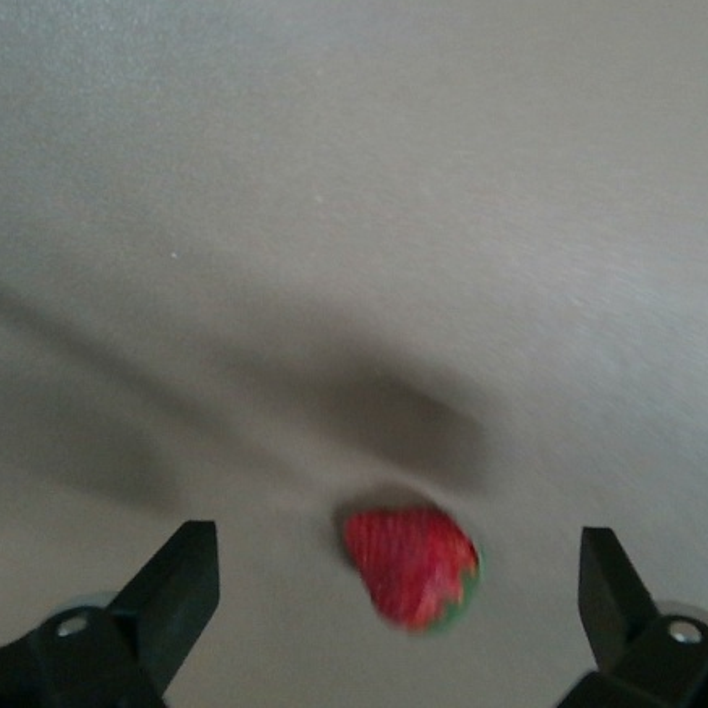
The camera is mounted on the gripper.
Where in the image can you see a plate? I can't see the plate here.
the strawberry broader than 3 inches Nope.
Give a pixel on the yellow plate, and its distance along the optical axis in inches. The camera can't see the yellow plate from here.
